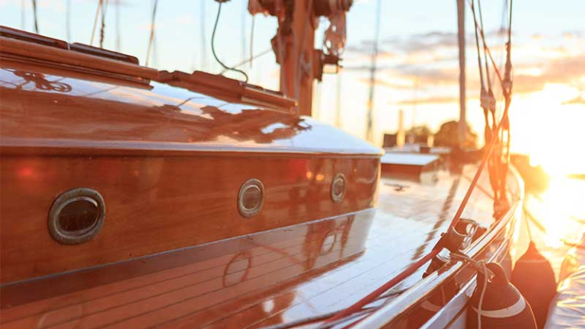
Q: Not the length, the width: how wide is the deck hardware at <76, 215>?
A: 0.17m
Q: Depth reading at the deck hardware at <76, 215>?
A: 1.36m
